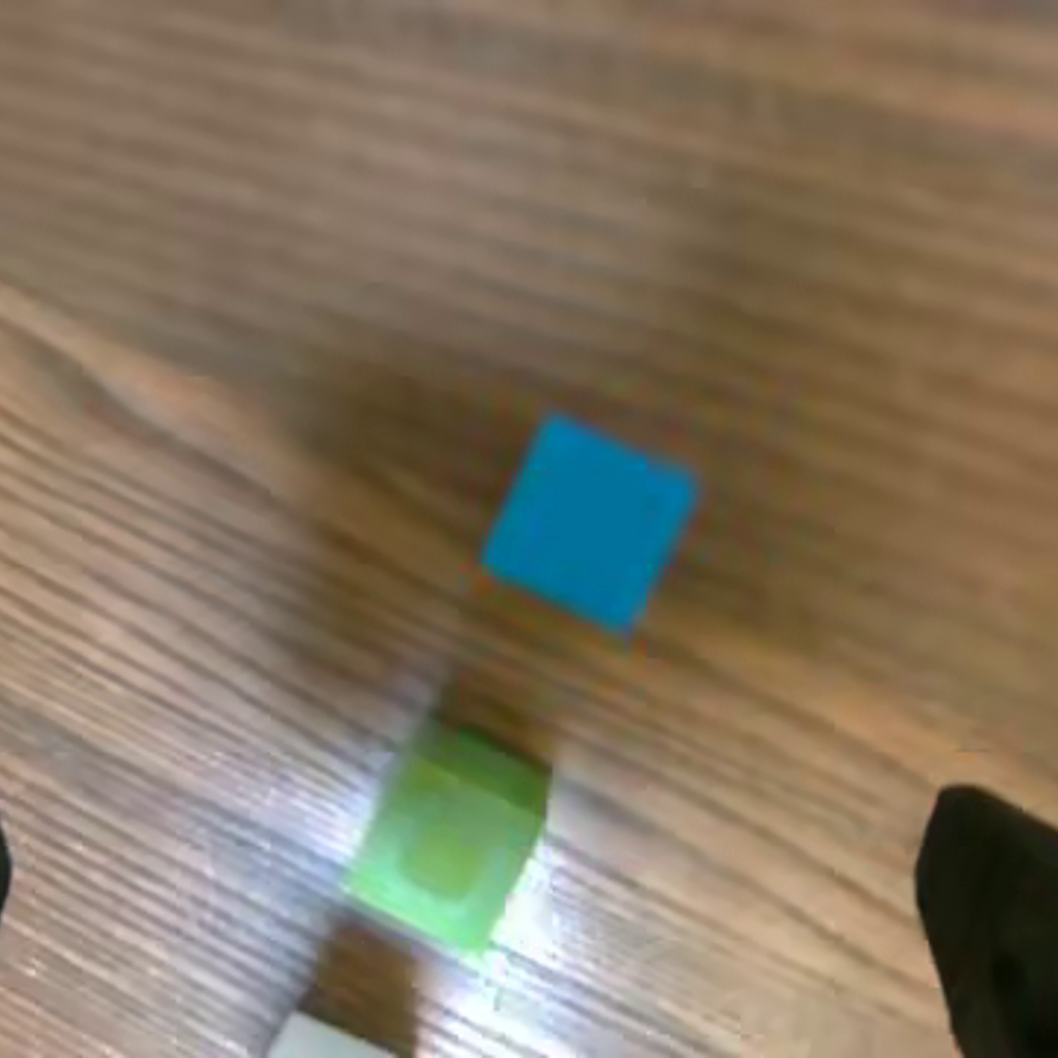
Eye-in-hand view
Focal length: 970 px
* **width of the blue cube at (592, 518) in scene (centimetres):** 2.6
